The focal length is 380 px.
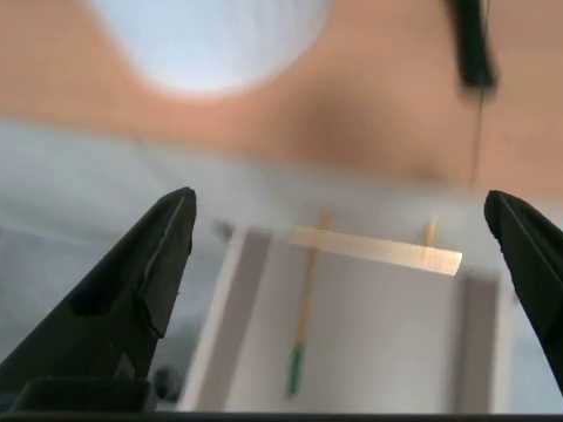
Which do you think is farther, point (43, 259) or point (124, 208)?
point (43, 259)

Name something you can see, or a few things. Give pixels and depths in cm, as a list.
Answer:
- holder (212, 34): 21.8 cm
- open drawer (248, 307): 59.5 cm

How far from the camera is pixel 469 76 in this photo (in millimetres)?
219

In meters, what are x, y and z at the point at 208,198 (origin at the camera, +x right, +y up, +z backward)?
(-0.067, 0.011, -0.359)

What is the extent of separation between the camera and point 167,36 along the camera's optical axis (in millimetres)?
205

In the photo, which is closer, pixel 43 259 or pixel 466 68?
pixel 466 68

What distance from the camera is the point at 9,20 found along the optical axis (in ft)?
1.02

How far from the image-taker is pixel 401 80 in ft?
0.75

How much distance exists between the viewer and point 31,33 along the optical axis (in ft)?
0.98

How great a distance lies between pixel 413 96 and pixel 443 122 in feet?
0.08

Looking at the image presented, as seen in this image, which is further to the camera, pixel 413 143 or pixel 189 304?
pixel 189 304

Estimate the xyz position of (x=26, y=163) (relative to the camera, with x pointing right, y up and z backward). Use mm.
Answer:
(-241, 45, -383)

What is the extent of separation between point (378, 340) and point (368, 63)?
18.47 inches

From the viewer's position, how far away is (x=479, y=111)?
21.2 cm

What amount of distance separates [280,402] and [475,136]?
0.51 metres

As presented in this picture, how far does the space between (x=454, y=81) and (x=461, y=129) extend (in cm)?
3.5

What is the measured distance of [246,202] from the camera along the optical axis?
336mm

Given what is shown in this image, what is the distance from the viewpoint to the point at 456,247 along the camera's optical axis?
31.1 cm
